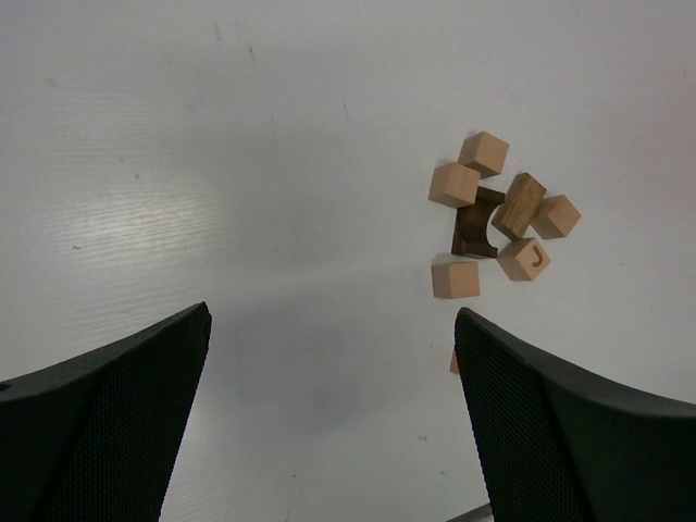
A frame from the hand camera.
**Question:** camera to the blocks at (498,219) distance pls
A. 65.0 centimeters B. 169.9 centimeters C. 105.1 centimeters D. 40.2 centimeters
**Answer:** D

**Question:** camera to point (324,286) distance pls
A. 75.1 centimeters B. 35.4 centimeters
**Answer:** B

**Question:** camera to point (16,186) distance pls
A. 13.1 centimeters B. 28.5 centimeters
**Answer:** B

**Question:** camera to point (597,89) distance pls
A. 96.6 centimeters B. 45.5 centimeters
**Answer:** B

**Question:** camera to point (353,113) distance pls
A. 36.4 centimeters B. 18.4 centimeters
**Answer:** A

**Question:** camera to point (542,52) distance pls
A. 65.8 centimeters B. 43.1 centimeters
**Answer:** B

